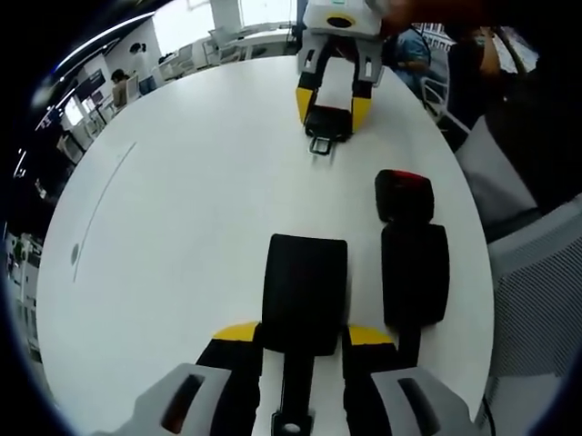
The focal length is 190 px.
Say the depth of the spot at column 291, row 96.
10.0 in
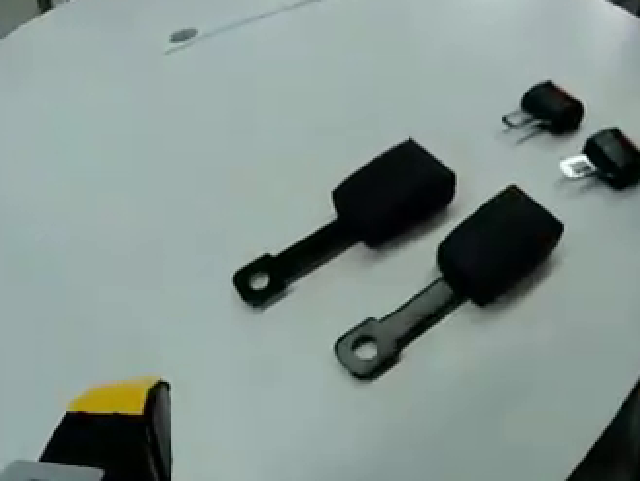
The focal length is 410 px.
Say the depth of the spot at column 257, row 189.
11.7 in
